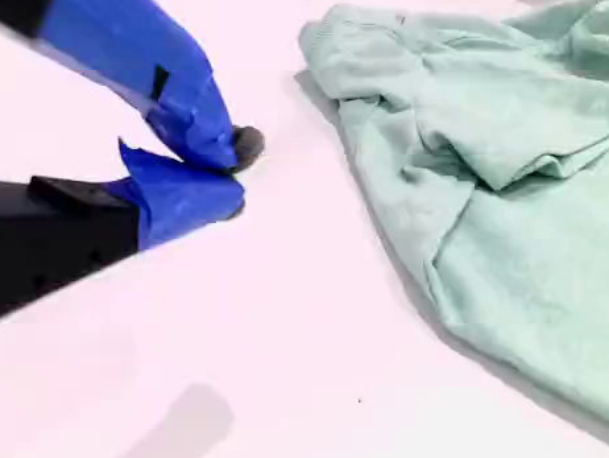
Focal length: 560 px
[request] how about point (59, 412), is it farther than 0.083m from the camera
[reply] Yes.
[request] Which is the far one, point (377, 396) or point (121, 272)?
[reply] Point (121, 272).
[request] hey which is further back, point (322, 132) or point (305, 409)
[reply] Point (322, 132).
